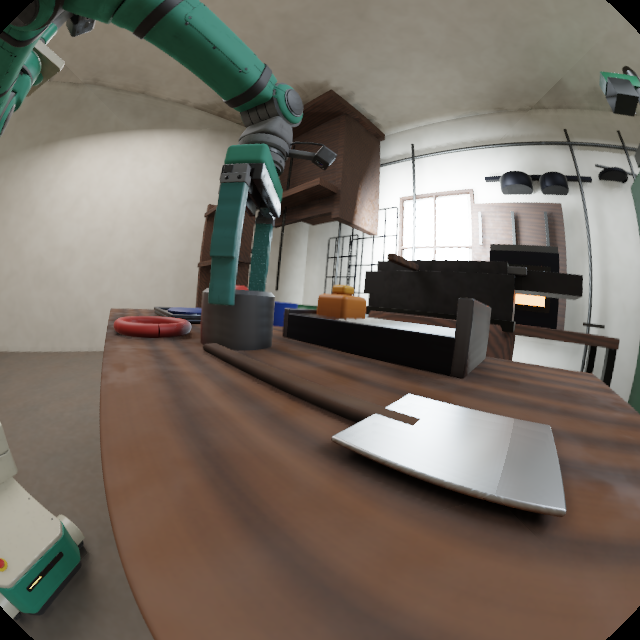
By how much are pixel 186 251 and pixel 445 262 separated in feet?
12.18

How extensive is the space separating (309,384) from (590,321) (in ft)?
11.52

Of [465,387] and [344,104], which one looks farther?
[344,104]

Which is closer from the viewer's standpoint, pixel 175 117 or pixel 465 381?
pixel 465 381

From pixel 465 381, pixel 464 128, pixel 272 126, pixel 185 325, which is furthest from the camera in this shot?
pixel 464 128

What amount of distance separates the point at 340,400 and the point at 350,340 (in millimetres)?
176

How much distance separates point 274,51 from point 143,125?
7.390 feet

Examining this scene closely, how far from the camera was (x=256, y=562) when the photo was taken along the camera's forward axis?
0.04 metres

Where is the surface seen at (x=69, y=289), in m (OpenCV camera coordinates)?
(-3.350, -0.408, 2.286)

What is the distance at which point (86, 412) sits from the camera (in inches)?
48.18

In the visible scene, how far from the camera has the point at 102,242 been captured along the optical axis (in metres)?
2.56

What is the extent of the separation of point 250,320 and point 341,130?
13.094 ft

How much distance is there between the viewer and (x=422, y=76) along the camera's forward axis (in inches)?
85.71

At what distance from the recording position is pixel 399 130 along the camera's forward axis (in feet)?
11.78

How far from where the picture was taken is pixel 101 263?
259.5 cm

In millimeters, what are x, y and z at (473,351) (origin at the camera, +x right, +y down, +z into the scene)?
(156, 32, 230)

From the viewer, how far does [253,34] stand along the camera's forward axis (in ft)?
5.39

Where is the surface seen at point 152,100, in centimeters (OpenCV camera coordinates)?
(-270.6, -354.6, 245.7)

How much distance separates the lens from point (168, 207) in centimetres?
317.8

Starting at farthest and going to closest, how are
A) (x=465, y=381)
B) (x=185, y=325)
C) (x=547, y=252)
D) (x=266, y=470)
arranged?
1. (x=547, y=252)
2. (x=185, y=325)
3. (x=465, y=381)
4. (x=266, y=470)

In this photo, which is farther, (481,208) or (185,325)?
(481,208)

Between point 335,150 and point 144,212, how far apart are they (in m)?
2.92

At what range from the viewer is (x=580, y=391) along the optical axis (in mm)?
152
